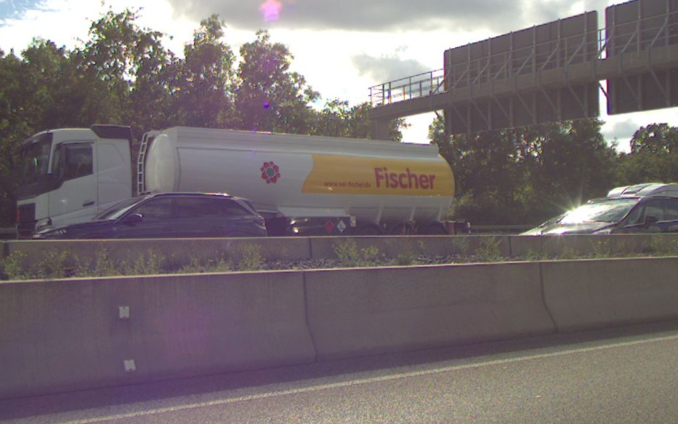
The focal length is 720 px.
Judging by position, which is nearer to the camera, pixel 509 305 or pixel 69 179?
pixel 509 305

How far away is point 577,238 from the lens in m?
11.7

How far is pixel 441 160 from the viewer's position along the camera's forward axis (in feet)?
75.9

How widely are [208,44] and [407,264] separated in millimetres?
34361

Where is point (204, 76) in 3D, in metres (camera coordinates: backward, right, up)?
(-41.09, -7.88, 7.62)

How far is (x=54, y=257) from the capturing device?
21.6 feet

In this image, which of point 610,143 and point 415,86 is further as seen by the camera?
point 610,143

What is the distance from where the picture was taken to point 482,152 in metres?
57.8

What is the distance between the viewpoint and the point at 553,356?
750 cm

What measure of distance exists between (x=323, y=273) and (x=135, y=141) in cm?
1077

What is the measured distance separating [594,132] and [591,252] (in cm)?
5034

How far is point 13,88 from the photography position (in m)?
33.9

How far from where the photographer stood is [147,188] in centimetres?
1819

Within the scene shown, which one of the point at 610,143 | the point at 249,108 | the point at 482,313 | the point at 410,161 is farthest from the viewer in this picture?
the point at 610,143

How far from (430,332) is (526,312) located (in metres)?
1.64

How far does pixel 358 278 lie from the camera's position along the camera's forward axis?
742 cm

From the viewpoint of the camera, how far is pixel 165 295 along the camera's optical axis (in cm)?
608

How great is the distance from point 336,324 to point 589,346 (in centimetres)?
277

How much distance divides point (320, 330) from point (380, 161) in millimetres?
14803

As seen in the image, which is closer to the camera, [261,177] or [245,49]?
[261,177]

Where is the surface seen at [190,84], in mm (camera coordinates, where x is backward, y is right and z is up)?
(-39331, -8383, 6857)

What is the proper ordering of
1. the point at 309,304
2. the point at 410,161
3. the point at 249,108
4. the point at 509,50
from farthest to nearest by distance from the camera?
the point at 249,108
the point at 509,50
the point at 410,161
the point at 309,304

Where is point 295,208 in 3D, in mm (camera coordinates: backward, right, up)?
(-19665, -1238, 101)
